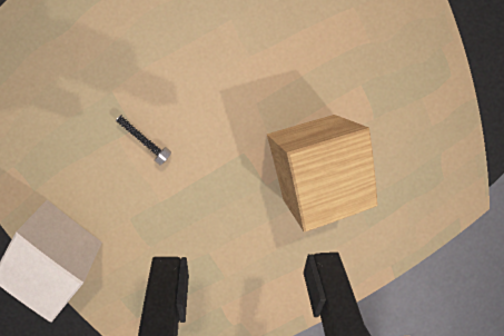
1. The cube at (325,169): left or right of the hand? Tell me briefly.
For alignment with the cube at (325,169), the direction of travel is right.
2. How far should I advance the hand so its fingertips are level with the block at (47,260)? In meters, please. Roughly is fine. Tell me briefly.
The axial distance from the jaws to the block at (47,260) is 0.03 m.
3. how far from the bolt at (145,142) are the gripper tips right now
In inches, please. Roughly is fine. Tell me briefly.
The bolt at (145,142) is located 4 in from the end effector's fingertips.
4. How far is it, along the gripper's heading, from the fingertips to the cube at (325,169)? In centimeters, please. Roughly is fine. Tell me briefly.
The along-axis distance from the fingertips to the cube at (325,169) works out to 5 cm.
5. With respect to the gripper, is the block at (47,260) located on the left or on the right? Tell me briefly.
In this image, the block at (47,260) sits on the gripper's left.
